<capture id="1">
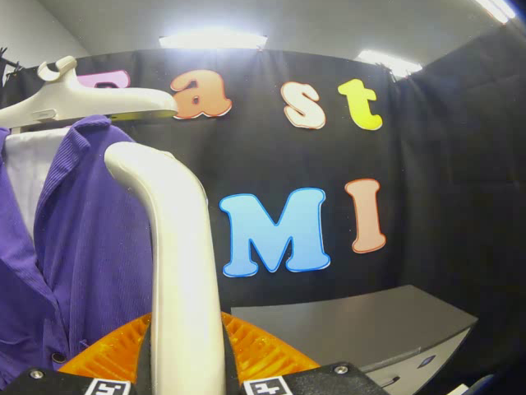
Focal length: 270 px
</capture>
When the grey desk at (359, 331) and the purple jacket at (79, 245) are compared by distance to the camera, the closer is the purple jacket.
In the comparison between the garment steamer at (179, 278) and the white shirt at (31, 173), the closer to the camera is the garment steamer.
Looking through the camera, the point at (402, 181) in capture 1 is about 40.6 inches away.
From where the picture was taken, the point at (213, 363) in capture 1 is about 3.4 inches away.
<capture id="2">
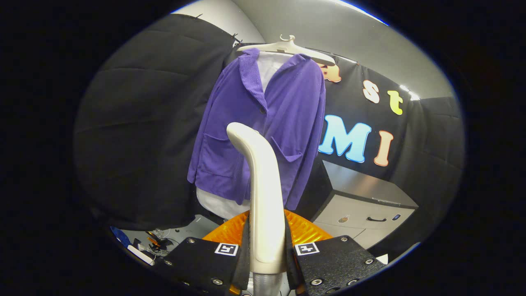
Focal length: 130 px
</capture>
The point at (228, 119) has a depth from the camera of 15.3 inches.
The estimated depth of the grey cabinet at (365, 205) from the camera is 12.4 inches.
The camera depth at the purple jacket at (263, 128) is 13.8 inches.
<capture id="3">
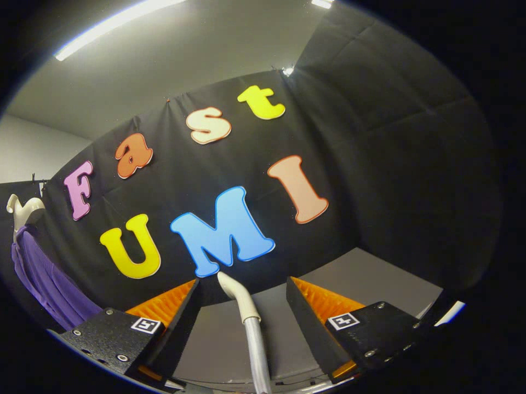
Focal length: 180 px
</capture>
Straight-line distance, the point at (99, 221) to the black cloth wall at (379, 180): 49.8 inches.
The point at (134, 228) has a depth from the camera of 24.7 inches.
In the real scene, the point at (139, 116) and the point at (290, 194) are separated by 37.4 inches, point to point.
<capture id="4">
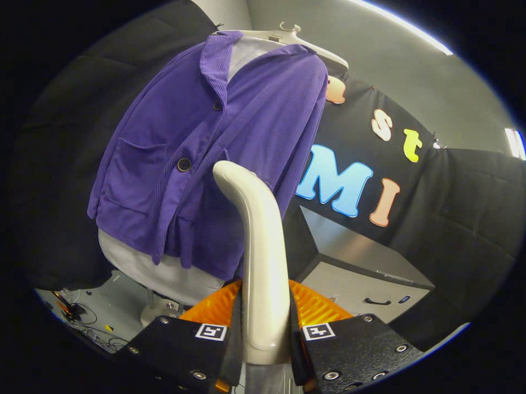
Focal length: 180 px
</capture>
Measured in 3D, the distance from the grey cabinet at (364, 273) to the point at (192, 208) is 13.8 inches.
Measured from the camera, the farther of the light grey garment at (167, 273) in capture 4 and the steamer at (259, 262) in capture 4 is the light grey garment.
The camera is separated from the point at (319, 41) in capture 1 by 114.7 inches.
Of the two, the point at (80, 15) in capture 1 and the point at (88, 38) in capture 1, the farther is the point at (88, 38) in capture 1.
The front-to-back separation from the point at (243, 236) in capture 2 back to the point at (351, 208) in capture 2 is 9.8 inches.
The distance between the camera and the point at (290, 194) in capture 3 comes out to 28.2 inches.
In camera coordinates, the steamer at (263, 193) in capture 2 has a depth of 4.6 inches.
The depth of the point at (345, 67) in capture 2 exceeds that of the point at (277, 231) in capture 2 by 26.3 inches.
